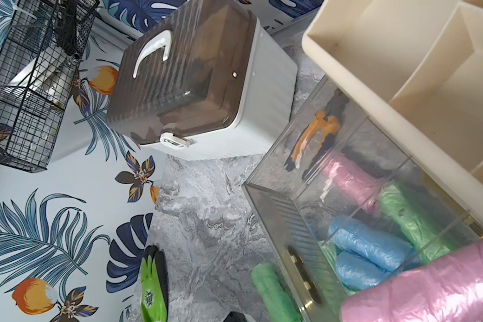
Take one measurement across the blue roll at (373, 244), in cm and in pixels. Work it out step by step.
True size ≈ 9.8 cm
Opposite edges: (332, 225), (406, 260)
Apparent size = √((406 - 332)² + (260 - 225)²) = 82 px
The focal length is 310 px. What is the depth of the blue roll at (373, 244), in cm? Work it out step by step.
Distance = focal length · true size / apparent size = 310 · 9.8 / 82 = 37.0 cm
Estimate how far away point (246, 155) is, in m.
0.624
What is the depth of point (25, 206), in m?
0.684
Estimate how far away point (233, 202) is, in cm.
62.2
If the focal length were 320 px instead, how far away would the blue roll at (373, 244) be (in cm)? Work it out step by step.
Distance = focal length · true size / apparent size = 320 · 9.8 / 82 = 38.2 cm
